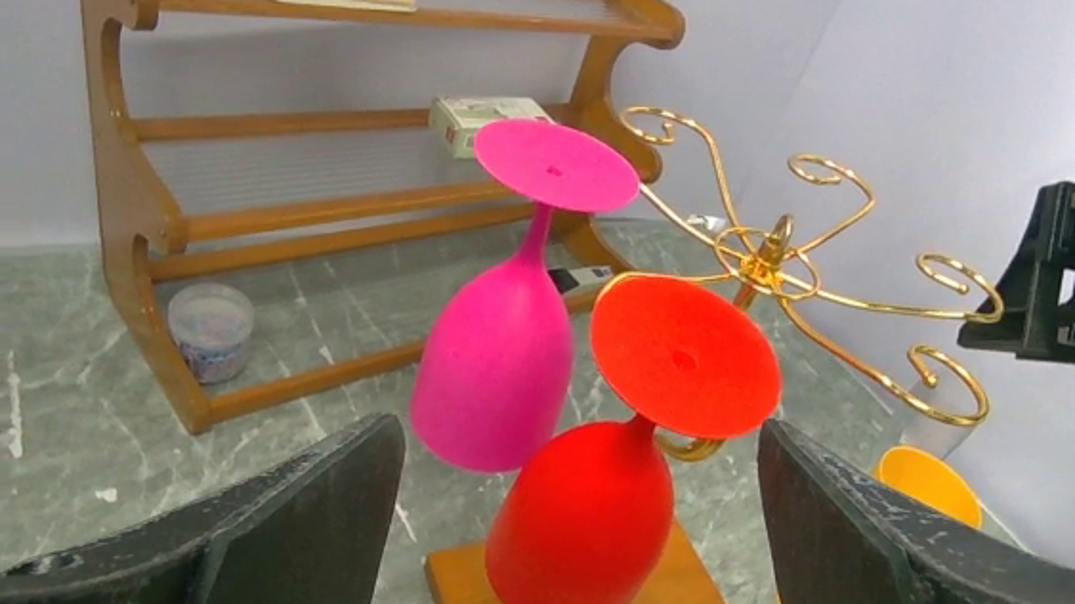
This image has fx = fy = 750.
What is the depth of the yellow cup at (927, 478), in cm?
52.4
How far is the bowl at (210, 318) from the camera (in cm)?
58.5
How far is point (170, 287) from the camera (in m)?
0.65
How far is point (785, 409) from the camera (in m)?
0.83
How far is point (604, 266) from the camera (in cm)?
84.5
